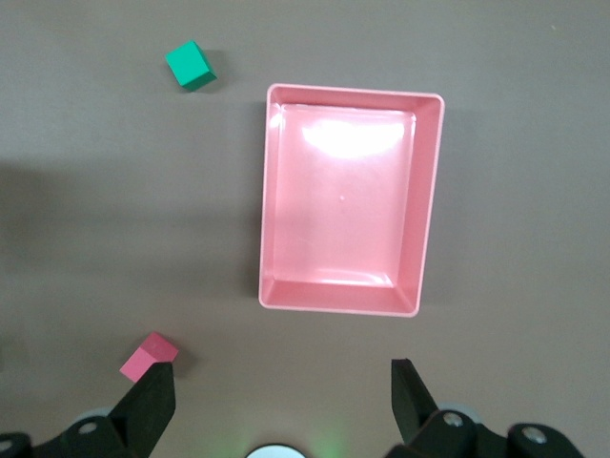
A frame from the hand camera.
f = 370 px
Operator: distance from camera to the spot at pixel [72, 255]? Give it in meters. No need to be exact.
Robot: 0.64
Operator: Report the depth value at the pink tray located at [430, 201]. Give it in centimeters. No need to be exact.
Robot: 52
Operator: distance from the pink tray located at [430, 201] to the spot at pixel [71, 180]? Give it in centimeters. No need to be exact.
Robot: 58
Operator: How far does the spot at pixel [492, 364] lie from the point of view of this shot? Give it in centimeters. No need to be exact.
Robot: 68
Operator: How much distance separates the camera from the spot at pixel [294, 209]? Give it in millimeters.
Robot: 623
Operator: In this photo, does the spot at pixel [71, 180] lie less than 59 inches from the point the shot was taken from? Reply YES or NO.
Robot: YES
